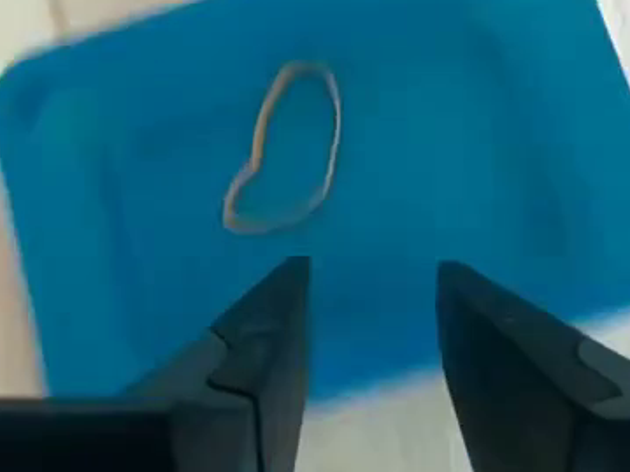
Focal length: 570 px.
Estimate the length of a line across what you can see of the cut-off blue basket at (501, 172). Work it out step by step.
Actual size ≈ 18.4 cm
Opposite edges: (26, 280), (624, 81)
Size in the image = √((624 − 26)² + (280 − 81)²) = 630 px
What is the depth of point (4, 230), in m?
0.24
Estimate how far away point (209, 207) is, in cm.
23.2
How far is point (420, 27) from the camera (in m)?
0.23
